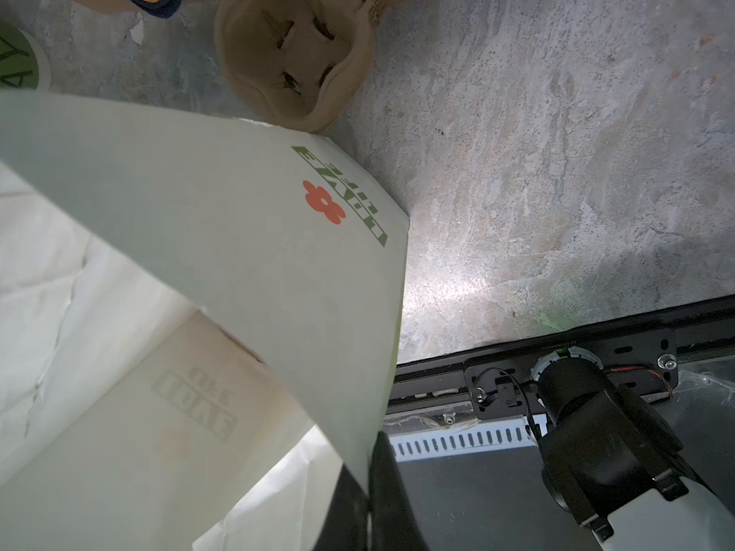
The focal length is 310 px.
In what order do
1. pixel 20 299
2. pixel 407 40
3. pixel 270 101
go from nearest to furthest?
1. pixel 20 299
2. pixel 270 101
3. pixel 407 40

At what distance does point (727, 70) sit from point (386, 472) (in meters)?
0.390

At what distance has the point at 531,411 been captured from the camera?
0.299 meters

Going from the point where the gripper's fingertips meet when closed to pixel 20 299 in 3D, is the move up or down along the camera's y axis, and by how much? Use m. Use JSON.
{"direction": "up", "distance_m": 0.041}

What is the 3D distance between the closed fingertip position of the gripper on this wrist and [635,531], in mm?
197

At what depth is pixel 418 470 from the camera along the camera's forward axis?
15.97 inches

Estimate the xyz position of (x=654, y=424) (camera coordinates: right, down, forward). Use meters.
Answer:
(0.219, 0.107, 0.241)

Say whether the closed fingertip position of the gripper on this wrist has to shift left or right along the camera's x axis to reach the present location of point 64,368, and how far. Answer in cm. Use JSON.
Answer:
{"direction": "left", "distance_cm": 15.3}

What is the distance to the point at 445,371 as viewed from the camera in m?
0.362

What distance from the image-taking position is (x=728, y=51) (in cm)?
24.8

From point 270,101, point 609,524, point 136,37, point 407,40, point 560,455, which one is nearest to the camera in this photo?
point 609,524

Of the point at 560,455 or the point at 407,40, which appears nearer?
the point at 560,455

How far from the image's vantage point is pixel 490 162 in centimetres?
29.5

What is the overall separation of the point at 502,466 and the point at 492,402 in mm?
100

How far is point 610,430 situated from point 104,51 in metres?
0.554

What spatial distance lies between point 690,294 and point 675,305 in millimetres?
15

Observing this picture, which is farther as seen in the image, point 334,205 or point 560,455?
point 560,455

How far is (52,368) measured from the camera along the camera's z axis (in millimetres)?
147

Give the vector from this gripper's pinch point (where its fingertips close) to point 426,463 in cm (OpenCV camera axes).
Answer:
(7.6, 17.4, 30.4)

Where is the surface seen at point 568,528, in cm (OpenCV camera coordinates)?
(12.9, 15.2, 20.2)

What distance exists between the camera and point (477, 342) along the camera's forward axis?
13.70 inches

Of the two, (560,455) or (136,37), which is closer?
(560,455)

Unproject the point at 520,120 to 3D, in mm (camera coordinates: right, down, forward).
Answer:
(139, -132, 281)

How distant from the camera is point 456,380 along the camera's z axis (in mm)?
360

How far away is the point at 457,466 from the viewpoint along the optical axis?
395 mm

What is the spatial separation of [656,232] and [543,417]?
0.192 metres

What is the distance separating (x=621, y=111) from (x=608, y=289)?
6.01 inches
